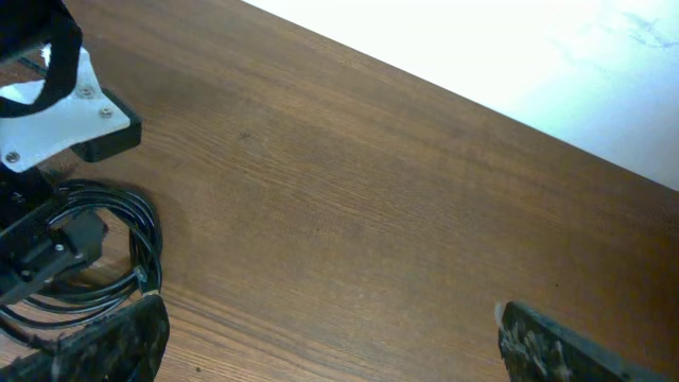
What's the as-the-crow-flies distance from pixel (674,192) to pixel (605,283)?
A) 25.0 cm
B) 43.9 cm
A
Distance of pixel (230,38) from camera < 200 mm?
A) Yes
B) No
B
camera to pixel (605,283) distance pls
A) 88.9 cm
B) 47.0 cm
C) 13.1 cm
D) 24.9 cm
B
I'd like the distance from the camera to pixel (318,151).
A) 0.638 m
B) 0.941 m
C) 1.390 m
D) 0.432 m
D
